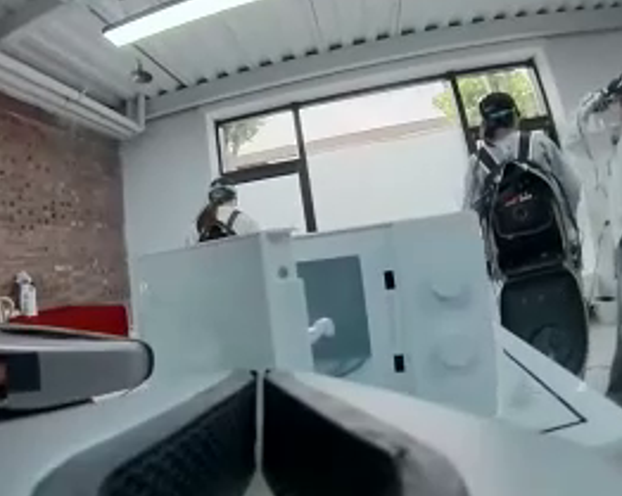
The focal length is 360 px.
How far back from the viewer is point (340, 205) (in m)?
3.548

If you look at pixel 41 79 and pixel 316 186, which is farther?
pixel 316 186

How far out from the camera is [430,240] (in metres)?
0.404

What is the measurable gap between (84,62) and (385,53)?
2.822 meters

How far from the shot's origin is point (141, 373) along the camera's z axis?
176 mm

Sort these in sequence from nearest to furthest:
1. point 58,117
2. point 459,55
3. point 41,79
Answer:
point 41,79
point 58,117
point 459,55

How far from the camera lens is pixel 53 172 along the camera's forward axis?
2.653 meters

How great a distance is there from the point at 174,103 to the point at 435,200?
2.869 metres

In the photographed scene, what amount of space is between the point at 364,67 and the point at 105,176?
116.01 inches

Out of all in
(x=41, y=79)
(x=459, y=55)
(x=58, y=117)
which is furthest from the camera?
(x=459, y=55)

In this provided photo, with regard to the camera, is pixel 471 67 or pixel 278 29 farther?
pixel 471 67

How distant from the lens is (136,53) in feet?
8.412

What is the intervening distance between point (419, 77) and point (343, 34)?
946 millimetres

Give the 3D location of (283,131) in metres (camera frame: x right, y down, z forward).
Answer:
(-0.271, -1.213, 3.593)

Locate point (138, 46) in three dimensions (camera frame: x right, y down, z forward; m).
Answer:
(-1.420, -1.677, 2.466)

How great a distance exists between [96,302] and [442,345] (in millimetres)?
3499

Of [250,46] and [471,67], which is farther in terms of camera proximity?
[471,67]

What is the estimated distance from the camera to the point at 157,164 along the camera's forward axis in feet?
11.777

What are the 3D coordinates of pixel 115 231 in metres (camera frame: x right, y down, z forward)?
(-2.090, -0.137, 3.483)

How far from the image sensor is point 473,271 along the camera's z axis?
393 millimetres

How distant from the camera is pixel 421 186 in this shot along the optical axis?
3458 millimetres

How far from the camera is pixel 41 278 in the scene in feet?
8.119

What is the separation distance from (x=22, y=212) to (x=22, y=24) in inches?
57.55
